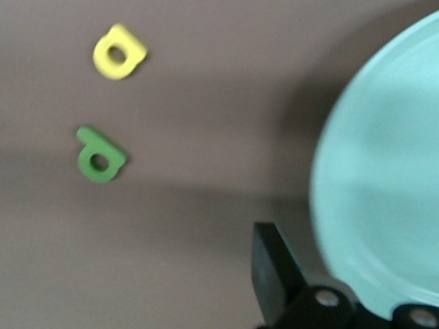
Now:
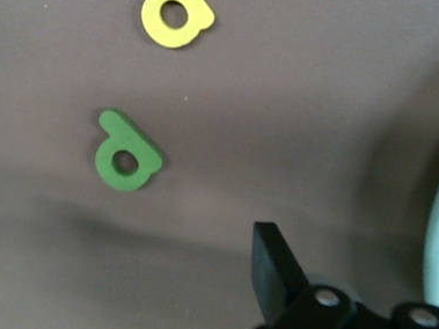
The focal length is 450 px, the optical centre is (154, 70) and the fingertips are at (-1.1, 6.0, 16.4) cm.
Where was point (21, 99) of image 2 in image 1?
[21, 126]
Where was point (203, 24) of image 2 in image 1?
[138, 59]
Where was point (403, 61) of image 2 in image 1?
[289, 62]
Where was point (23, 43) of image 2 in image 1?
[17, 86]
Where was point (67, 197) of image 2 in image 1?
[62, 193]
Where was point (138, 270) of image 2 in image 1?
[120, 239]
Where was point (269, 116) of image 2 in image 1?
[197, 117]
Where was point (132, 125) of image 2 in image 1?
[101, 134]
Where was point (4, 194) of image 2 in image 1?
[18, 196]
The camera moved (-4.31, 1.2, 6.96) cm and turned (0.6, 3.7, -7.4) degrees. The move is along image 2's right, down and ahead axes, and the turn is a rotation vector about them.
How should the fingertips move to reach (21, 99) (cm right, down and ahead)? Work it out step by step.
Same point in image 1: (21, 126)
Lens distortion: small
Corrected for the turn = (21, 126) rotated by (-0.6, -3.7, 7.4) degrees = (-18, 112)
Parallax in x = -18 - 21 = -39 px
Pixels from centre = -18 - 154 = -172 px
Depth = (focal length * move right - pixels from centre * move ahead) / parallax = (450 * (-4.31) - (-172) * 6.96) / (-39) = (-1939.5 - (-1197.12)) / (-39) = -742.38 / (-39) = 19.0 cm
Right of the camera = (x - centre x) * depth / focal length = (21 - 154) * 19.0 / 450 = -5.6 cm
Down from the camera = (y - centre y) * depth / focal length = (99 - 70) * 19.0 / 450 = 1.2 cm
From the fingertips = (right, down, depth) - fingertips = (-5.6, 1.2, 19.0) - (-1.1, 6.0, 16.4) = (-4.5, -4.8, 2.6) cm
Between the fingers? no
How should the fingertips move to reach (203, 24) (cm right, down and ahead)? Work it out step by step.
Same point in image 1: (138, 59)
Lens distortion: small
Corrected for the turn = (138, 59) rotated by (-0.6, -3.7, 7.4) degrees = (110, 60)
Parallax in x = 110 - 203 = -93 px
Pixels from centre = 110 - 154 = -44 px
Depth = (focal length * move right - pixels from centre * move ahead) / parallax = (450 * (-4.31) - (-44) * 6.96) / (-93) = (-1939.5 - (-306.24)) / (-93) = -1633.26 / (-93) = 17.6 cm
Right of the camera = (x - centre x) * depth / focal length = (203 - 154) * 17.6 / 450 = 1.9 cm
Down from the camera = (y - centre y) * depth / focal length = (24 - 70) * 17.6 / 450 = -1.8 cm
From the fingertips = (right, down, depth) - fingertips = (1.9, -1.8, 17.6) - (-1.1, 6.0, 16.4) = (3.0, -7.8, 1.2) cm
Between the fingers? no
